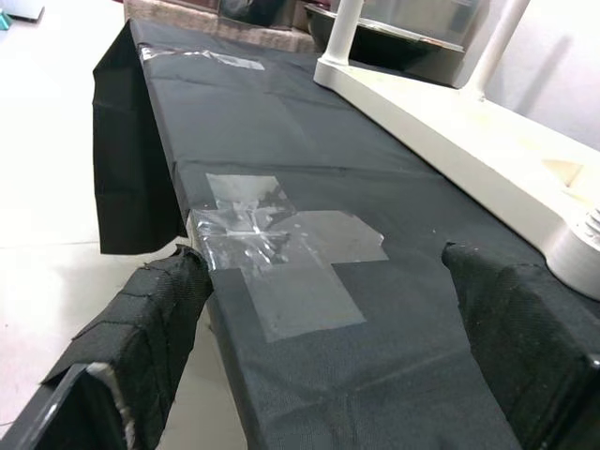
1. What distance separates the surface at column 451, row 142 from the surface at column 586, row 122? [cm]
In the real scene, the surface at column 451, row 142 and the surface at column 586, row 122 are separated by 56.9 centimetres, point to point.
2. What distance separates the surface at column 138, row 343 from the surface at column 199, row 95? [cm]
In the real scene, the surface at column 138, row 343 and the surface at column 199, row 95 are separated by 40.5 centimetres, point to point.
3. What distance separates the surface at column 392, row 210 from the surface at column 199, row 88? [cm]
In the real scene, the surface at column 392, row 210 and the surface at column 199, row 88 are separated by 27.5 centimetres, point to point.
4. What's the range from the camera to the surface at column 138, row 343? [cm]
The surface at column 138, row 343 appears at a camera distance of 6.5 centimetres.
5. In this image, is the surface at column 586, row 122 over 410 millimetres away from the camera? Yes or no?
yes
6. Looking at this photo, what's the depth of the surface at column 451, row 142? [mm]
The depth of the surface at column 451, row 142 is 417 millimetres.
